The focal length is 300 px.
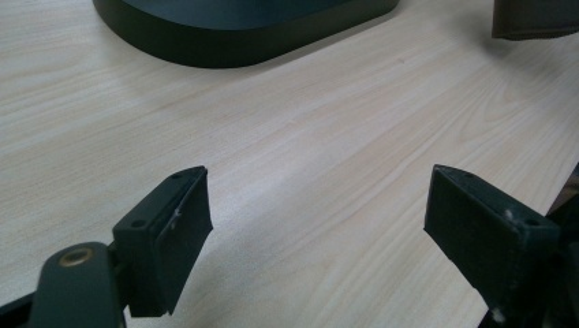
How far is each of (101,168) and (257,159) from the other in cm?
7.5

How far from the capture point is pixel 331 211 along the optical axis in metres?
0.157

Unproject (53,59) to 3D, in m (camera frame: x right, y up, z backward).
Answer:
(-0.131, 0.058, -0.163)

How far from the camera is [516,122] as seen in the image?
0.782 ft

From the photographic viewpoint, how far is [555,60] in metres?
0.315

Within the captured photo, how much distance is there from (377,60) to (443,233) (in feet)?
0.589

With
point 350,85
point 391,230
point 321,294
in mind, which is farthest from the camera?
point 350,85

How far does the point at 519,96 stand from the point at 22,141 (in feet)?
1.163

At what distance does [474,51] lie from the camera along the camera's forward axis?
0.925 feet

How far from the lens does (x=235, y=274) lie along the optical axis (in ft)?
0.425

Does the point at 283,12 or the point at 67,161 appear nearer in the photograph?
the point at 67,161

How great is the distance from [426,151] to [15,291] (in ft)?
0.719

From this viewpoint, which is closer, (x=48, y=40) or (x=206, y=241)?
(x=206, y=241)

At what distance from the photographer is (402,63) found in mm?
241

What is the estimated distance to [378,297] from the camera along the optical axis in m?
0.139

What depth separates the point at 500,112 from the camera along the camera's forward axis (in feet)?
0.786

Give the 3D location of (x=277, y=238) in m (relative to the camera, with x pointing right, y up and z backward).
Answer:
(-0.005, -0.036, -0.142)
